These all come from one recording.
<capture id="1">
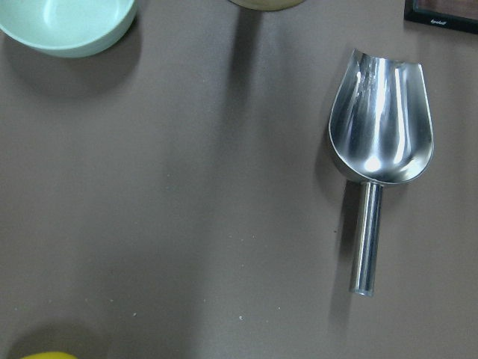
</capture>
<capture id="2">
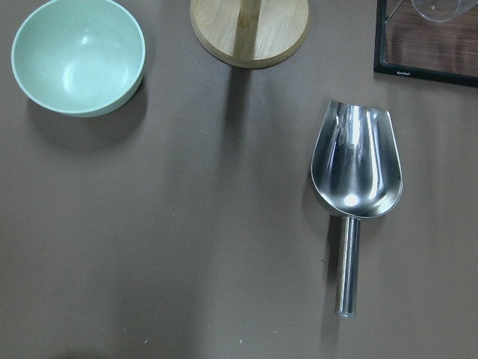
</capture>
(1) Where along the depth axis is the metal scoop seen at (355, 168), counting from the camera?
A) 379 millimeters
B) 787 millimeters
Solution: A)
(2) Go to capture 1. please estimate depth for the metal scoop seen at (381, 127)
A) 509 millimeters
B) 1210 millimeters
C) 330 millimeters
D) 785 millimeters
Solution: C)
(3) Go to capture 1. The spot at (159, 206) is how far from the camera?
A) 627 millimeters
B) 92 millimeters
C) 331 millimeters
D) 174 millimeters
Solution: C)
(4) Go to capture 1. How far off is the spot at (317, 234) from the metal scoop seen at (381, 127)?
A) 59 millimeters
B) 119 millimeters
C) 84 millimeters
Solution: B)
